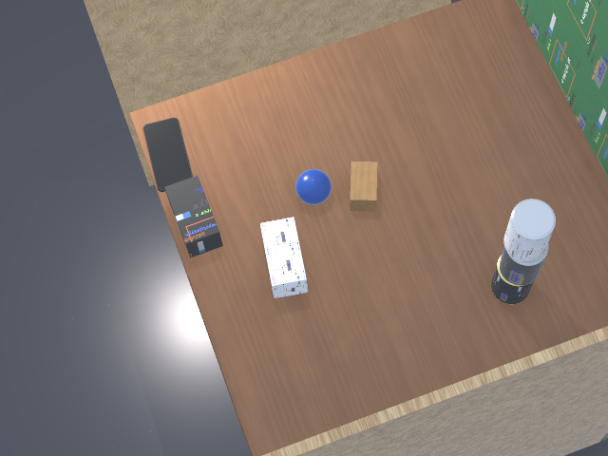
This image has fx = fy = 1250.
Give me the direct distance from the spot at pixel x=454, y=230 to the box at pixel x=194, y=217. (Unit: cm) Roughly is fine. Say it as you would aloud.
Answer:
Fifty centimetres
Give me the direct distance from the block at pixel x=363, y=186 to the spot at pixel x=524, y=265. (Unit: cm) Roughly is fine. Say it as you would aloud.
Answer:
Thirty-nine centimetres
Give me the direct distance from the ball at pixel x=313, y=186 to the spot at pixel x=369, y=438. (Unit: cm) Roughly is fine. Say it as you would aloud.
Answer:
Fifty-three centimetres
